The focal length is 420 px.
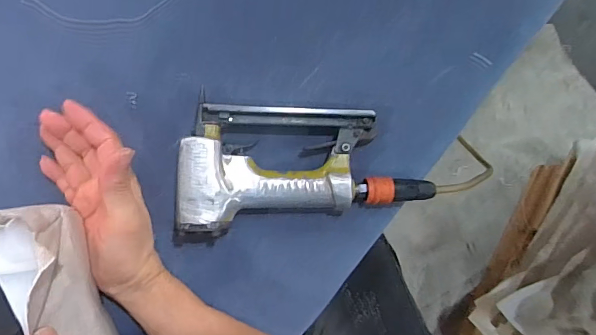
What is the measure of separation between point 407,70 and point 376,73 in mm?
38

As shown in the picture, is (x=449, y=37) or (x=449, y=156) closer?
(x=449, y=37)

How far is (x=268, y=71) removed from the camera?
1.463 feet

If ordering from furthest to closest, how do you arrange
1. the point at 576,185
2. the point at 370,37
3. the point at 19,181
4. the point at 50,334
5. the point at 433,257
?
1. the point at 433,257
2. the point at 576,185
3. the point at 370,37
4. the point at 19,181
5. the point at 50,334

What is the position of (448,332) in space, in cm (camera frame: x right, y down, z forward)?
(43.1, 47.2, 120.2)

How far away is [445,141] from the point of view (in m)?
0.472

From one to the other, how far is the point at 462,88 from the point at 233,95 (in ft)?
0.834

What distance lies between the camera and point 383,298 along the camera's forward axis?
0.488 metres

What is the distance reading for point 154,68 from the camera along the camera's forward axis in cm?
42.3

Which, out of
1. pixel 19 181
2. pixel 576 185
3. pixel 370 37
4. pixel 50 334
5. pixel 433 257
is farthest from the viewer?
pixel 433 257

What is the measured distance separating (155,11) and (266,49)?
117 millimetres

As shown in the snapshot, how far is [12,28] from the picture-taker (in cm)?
41.0

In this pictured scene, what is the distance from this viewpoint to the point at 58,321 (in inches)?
13.42

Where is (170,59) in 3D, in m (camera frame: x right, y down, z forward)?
(-0.129, -0.110, 0.427)

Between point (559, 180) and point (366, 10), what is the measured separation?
3.222ft

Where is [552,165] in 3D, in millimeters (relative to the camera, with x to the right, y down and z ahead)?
(735, -7, 1213)

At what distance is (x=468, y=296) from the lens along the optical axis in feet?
3.954

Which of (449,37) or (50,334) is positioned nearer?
(50,334)

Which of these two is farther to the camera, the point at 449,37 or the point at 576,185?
the point at 576,185

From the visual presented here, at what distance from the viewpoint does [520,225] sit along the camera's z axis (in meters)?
1.196

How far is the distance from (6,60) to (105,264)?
236 millimetres

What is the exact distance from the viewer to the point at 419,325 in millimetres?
490

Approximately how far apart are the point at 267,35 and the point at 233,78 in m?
0.061
